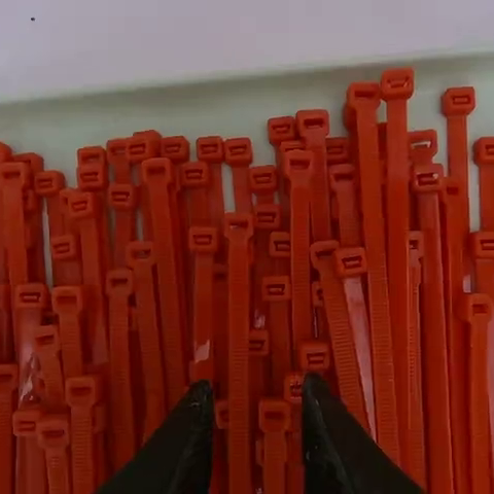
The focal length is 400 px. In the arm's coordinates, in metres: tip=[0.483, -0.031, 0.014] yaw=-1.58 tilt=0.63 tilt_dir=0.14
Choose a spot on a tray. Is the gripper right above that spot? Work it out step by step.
Tray: at (177, 103)
Where the gripper would land: (269, 377)
Offset right in the picture ≈ -0.030 m
Offset up in the picture ≈ 0.092 m
Picture right, in the arm's axes = (cos(yaw), sin(yaw)) = (cos(-1.58), sin(-1.58)) = (-0.009, -1.000)
Picture up, in the arm's axes = (-sin(yaw), cos(yaw)) = (1.000, -0.009)
Move = offset right · picture right + offset up · picture up = -0.030 · (-0.009, -1.000) + 0.092 · (1.000, -0.009) = (0.092, 0.029) m
New position = tip + move = (0.483, -0.031) + (0.092, 0.029) = (0.575, -0.002) m
Length of the move = √(0.092² + 0.029²) = 0.096 m
Lined up (within 0.02 m)? 0.096 ≥ 0.02, so no
